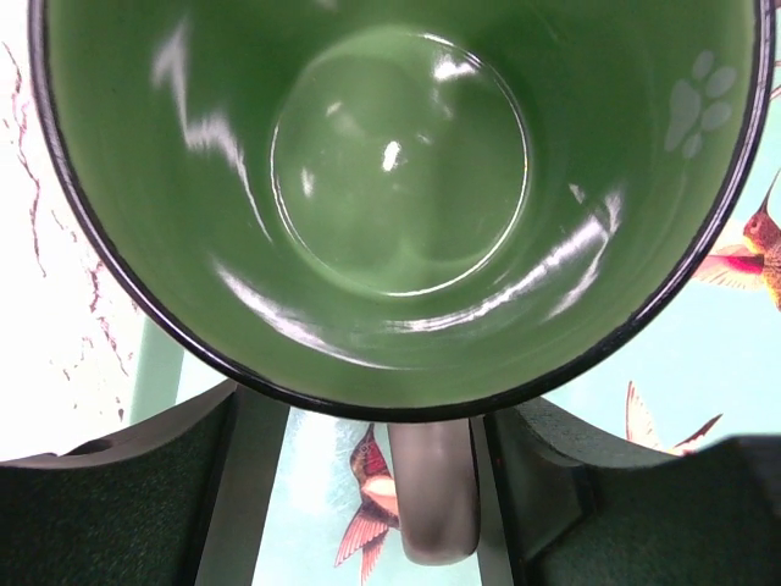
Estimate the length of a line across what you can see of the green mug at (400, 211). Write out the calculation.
Actual size ≈ 9.4 cm
Opposite edges: (75, 211), (730, 211)
Apparent size = 730 − 75 = 655 px
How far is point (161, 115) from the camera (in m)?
0.101
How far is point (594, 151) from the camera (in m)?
0.105
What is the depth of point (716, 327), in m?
0.180
